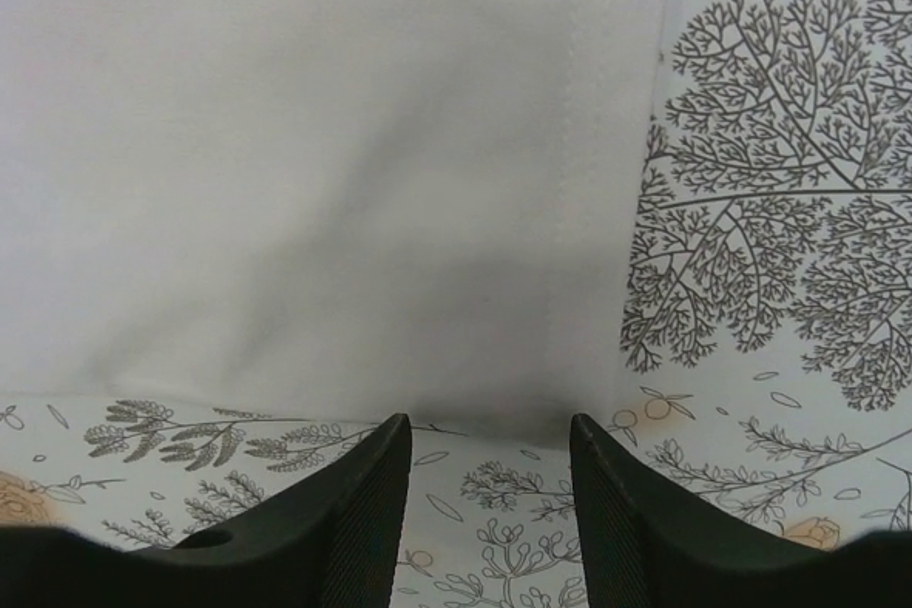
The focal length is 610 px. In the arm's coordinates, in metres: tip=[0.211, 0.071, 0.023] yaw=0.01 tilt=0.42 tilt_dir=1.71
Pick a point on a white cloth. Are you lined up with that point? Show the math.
White cloth: pixel (306, 193)
Spot straight below the gripper: (492, 398)
Error right in the image ≈ -0.043 m
Error up in the image ≈ 0.054 m
Image right, in the arm's axes = (cos(yaw), sin(yaw)) = (cos(0.01), sin(0.01)) = (1.000, 0.010)
Image up, in the arm's axes = (-sin(yaw), cos(yaw)) = (-0.010, 1.000)
Move = error right · image right + error up · image up = -0.043 · (1.000, 0.010) + 0.054 · (-0.010, 1.000) = (-0.044, 0.054) m
Goal = tip + move = (0.211, 0.071) + (-0.044, 0.054) = (0.167, 0.125) m
Distance to move = √((-0.044)² + 0.054²) = 0.070 m
Lined up (within 0.02 m)? 0.070 ≥ 0.02, so no
